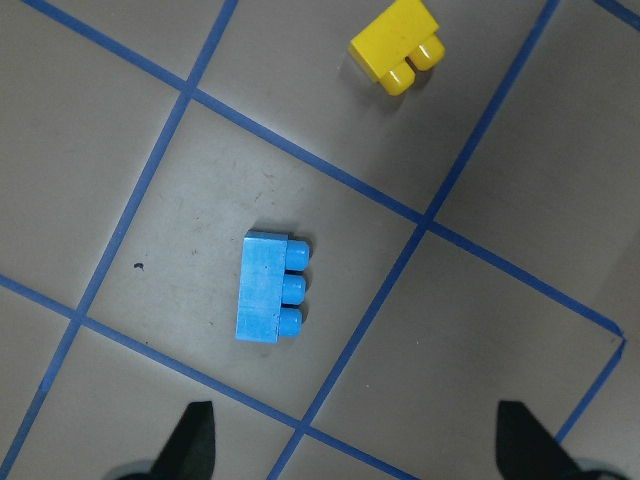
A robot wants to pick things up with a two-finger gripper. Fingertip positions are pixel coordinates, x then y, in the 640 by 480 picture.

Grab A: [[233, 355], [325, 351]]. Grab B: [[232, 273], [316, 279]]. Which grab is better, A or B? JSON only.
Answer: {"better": "B", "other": "misses"}

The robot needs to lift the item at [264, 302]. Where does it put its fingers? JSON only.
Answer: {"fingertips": [[231, 280], [316, 288]]}

